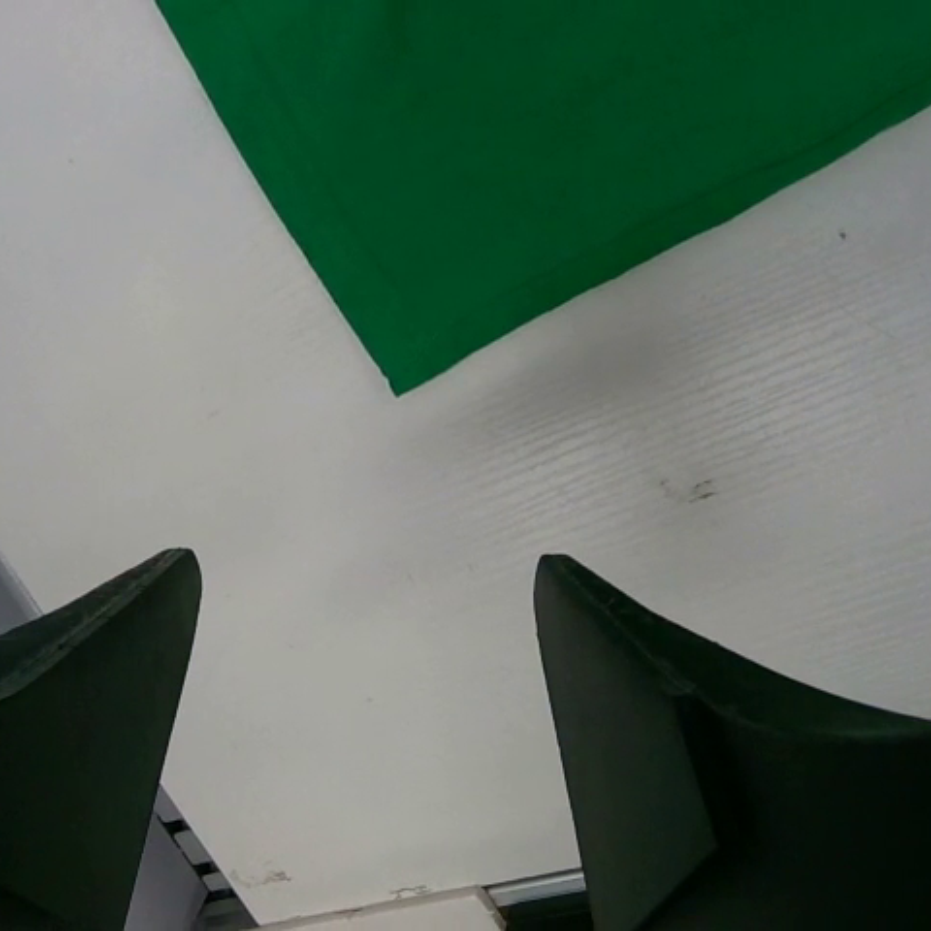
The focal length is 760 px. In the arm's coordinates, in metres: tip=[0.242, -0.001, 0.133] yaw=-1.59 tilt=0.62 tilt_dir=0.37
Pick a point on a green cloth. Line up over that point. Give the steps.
Green cloth: pixel (468, 160)
Going straight down, the gripper lands at: (472, 423)
Offset right in the image ≈ -0.003 m
Offset up in the image ≈ 0.083 m
Image right, in the arm's axes = (cos(yaw), sin(yaw)) = (cos(-1.59), sin(-1.59)) = (-0.019, -1.000)
Image up, in the arm's axes = (-sin(yaw), cos(yaw)) = (1.000, -0.019)
Move = offset right × image right + offset up × image up = -0.003 × (-0.019, -1.000) + 0.083 × (1.000, -0.019) = (0.083, 0.001) m
Goal = tip + move = (0.242, -0.001) + (0.083, 0.001) = (0.325, 0.000) m
Distance to move = √(0.083² + 0.001²) = 0.083 m
Lined up before the move (within 0.02 m)? 0.083 ≥ 0.02, so no
